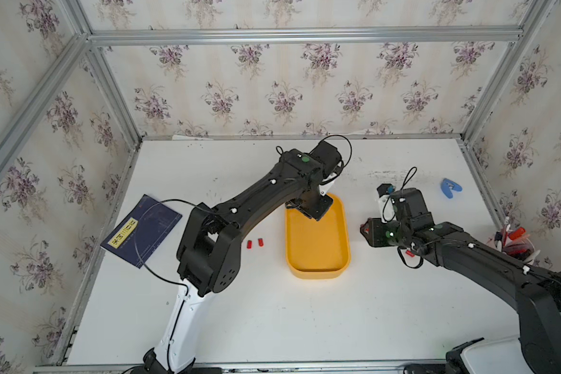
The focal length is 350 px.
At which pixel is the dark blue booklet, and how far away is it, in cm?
(134, 240), 96.2 cm
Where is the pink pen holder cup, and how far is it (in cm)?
(518, 244), 86.1 cm
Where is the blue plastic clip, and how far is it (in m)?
(446, 184), 1.085 m
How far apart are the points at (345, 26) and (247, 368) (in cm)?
90.6
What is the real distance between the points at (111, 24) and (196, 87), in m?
0.28
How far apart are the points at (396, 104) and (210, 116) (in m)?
0.64
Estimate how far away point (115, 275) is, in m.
0.93
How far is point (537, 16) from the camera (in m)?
0.91
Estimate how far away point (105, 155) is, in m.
1.10
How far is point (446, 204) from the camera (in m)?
1.07
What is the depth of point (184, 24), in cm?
96.0
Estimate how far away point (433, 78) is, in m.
1.11
